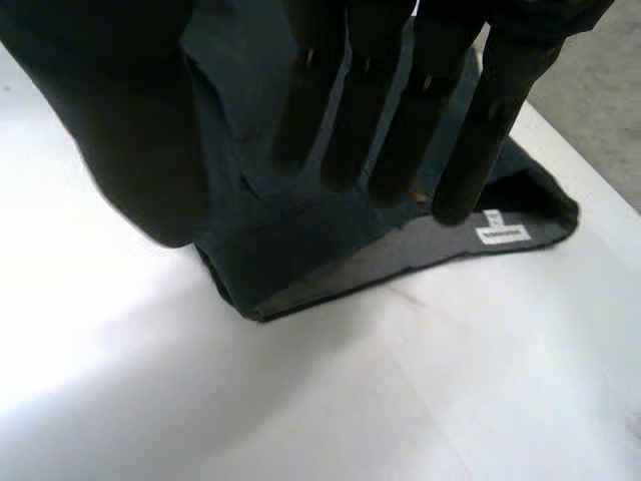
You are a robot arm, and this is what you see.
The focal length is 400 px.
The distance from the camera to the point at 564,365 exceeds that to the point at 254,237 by 6.6 cm.
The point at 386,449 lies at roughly 21.0 cm from the camera.
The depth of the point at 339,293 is 24.8 cm.
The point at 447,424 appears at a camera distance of 23.3 cm.
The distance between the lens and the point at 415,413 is 22.8 cm.
